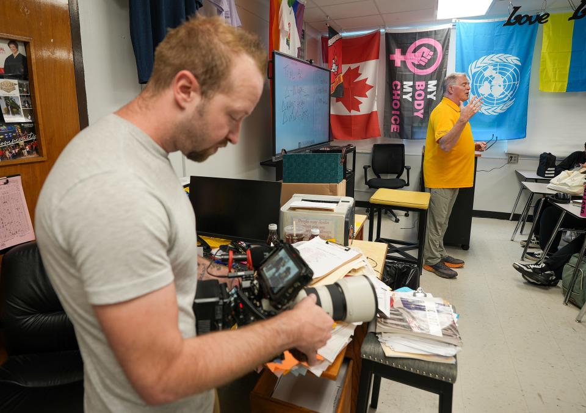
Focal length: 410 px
- the dslr camera measured width: 0.16 m
- the black sneaker near (536, 274) measured length: 0.31 m
- larger item between the cardboard box near (312, 190) and the dslr camera: the dslr camera
- range to the black sneaker near (536, 274): 2.59 m
